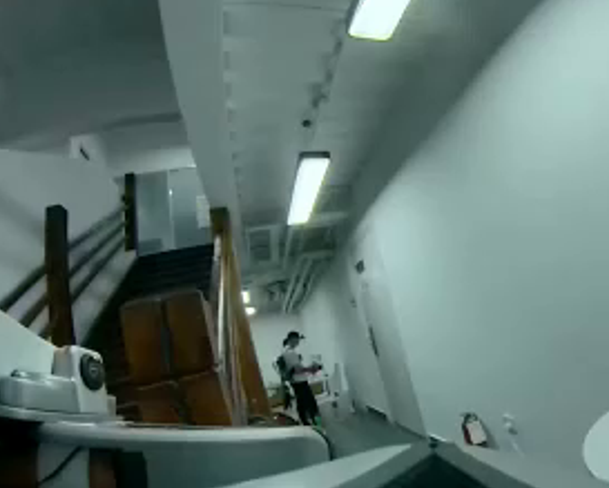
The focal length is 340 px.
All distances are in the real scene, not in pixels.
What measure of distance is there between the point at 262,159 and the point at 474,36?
174.0cm

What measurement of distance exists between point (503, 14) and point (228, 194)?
2173 mm

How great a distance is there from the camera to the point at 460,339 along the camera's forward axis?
5.866 ft

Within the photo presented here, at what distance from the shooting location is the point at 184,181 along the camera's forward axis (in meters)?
7.124

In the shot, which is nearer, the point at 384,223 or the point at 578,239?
the point at 578,239

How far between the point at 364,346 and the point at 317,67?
2.996 m

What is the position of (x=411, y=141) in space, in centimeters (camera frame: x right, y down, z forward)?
(65.2, -68.2, 210.3)

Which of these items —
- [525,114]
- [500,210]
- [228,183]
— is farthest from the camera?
[228,183]

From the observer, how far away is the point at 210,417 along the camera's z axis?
0.625m

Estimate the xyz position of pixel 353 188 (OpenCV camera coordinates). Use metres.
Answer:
(0.462, -0.555, 3.375)

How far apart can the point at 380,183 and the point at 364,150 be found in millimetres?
339

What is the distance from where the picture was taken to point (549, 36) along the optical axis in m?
0.929

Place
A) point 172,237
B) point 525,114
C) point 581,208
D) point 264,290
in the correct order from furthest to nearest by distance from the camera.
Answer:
point 172,237 → point 264,290 → point 525,114 → point 581,208

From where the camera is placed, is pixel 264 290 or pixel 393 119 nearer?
pixel 393 119

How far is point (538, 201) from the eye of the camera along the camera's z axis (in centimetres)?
109.3

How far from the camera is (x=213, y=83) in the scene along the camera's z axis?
5.289 feet

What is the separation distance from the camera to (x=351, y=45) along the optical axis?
169.4 centimetres

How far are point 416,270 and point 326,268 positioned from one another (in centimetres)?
269.0

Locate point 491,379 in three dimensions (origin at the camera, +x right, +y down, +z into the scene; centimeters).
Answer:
(96.2, 74.0, 151.8)

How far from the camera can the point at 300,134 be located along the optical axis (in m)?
2.491

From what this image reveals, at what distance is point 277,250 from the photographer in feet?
14.427

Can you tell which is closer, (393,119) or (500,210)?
(500,210)

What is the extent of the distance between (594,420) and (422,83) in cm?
201.5
